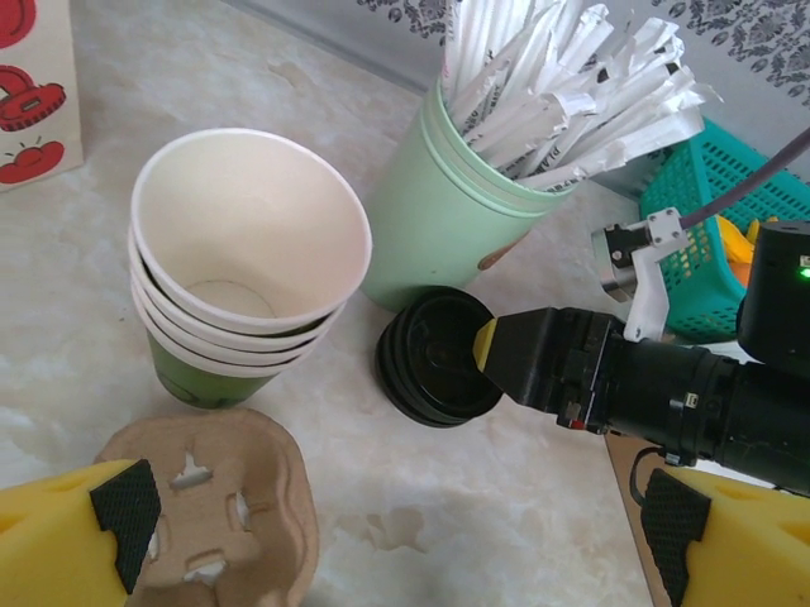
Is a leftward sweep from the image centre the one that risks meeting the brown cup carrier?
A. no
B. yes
B
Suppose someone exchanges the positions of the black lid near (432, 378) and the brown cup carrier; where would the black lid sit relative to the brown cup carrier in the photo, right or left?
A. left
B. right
A
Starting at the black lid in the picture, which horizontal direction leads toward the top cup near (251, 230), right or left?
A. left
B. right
A
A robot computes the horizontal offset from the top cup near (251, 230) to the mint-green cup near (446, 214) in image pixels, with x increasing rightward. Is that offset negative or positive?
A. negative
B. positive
B
